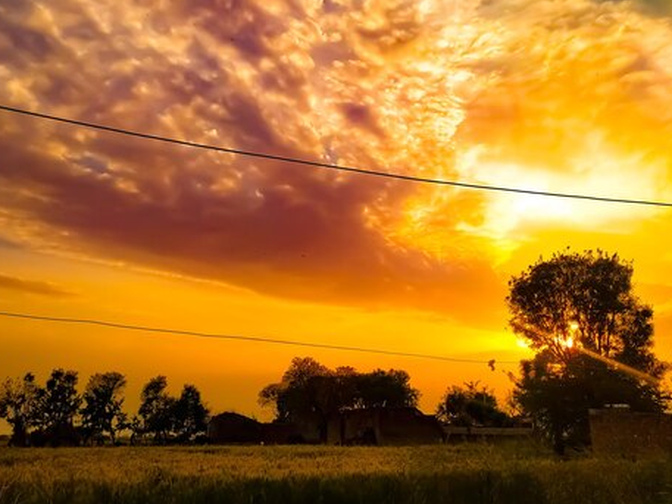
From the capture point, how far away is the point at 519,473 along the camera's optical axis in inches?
778

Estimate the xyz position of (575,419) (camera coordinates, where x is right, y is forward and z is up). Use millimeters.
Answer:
(18205, 49125, -12710)

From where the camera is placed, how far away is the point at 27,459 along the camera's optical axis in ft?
130

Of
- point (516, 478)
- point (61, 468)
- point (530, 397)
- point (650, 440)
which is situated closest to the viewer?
point (516, 478)

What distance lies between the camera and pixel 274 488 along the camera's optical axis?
1682cm

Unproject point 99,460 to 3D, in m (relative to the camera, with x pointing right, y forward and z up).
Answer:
(-12.94, 34.96, -11.38)

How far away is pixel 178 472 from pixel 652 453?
27833 millimetres

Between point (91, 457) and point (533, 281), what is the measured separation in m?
42.6

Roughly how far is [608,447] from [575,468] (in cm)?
1993

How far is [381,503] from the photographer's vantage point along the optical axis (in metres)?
17.5

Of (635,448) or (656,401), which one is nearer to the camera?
(635,448)

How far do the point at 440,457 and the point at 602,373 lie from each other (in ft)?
77.0

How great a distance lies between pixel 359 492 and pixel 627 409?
32976mm

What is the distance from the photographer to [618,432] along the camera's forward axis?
3839cm

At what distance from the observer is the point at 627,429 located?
38.1m

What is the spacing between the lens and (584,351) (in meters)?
54.7

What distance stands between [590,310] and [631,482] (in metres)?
41.9

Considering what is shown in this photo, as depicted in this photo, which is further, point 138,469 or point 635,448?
point 635,448

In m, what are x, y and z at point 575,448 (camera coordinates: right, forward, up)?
(16.91, 45.71, -13.88)

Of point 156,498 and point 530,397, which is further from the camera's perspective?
point 530,397

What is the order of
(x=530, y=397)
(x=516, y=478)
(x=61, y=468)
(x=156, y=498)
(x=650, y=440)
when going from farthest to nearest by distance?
(x=530, y=397) > (x=650, y=440) > (x=61, y=468) > (x=516, y=478) > (x=156, y=498)

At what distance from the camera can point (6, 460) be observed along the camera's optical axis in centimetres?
3812

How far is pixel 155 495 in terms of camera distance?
15683mm
